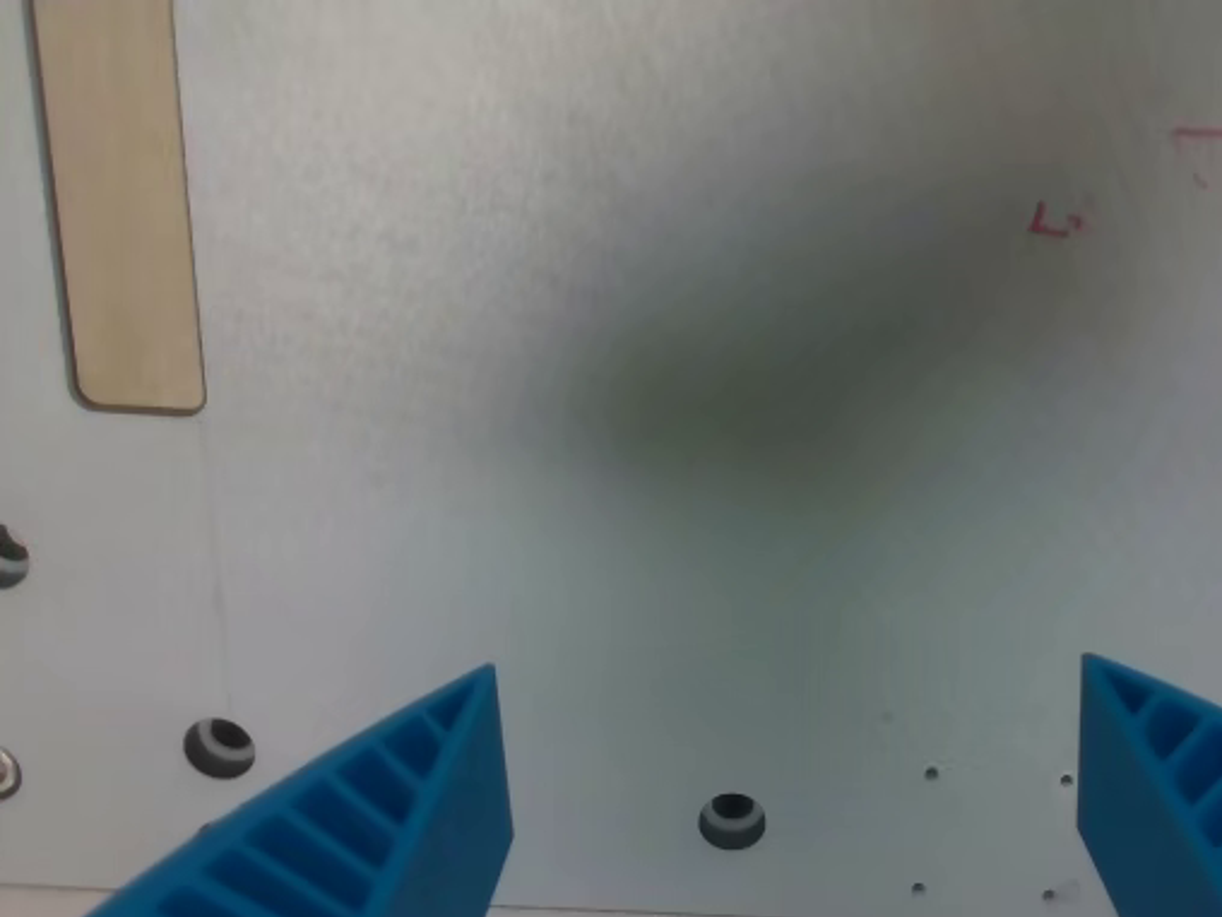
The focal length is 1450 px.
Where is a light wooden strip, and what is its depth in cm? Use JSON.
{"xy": [116, 205], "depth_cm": 25.8}
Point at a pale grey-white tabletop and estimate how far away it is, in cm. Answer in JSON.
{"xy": [792, 552], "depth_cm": 28.9}
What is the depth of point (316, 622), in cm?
29.3
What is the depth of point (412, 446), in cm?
27.8
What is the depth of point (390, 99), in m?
0.251
